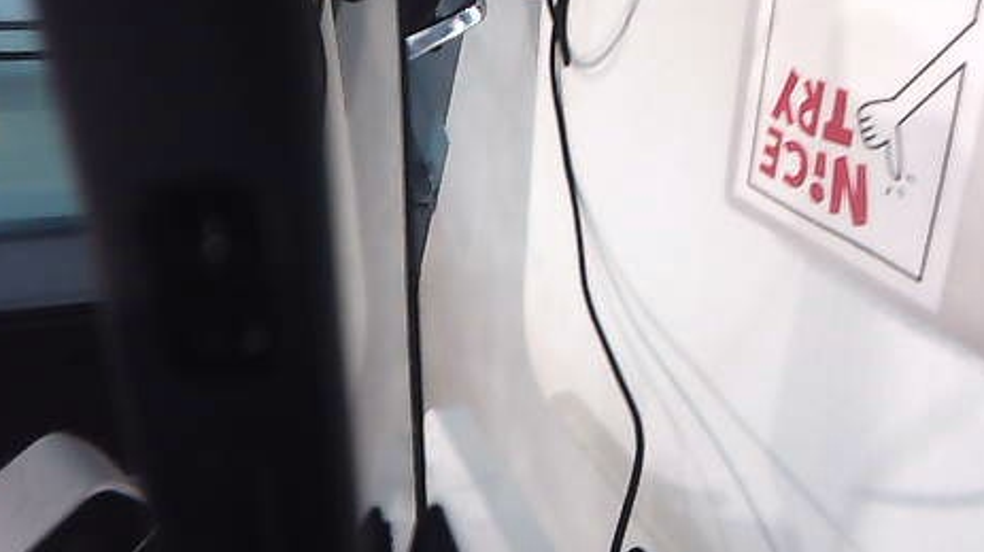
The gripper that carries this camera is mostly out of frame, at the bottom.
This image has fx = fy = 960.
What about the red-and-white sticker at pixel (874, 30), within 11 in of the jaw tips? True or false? true
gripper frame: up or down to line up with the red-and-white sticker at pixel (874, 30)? down
